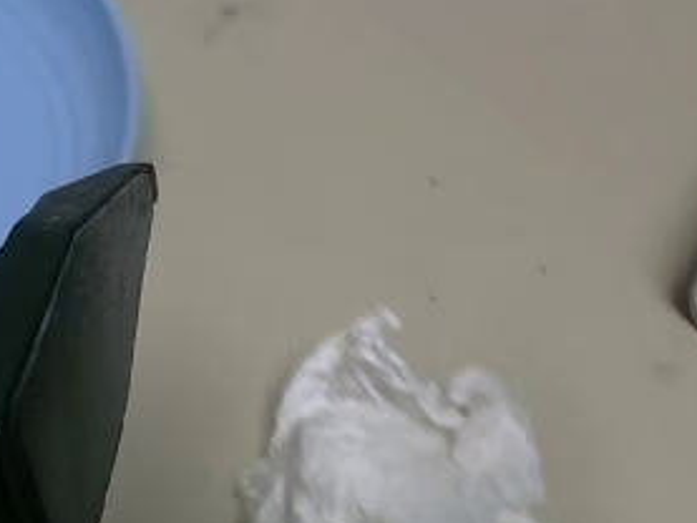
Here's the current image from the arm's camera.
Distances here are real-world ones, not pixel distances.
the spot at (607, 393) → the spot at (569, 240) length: 4.6 cm
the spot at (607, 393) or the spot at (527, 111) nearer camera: The spot at (607, 393)
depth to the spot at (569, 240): 27.4 cm
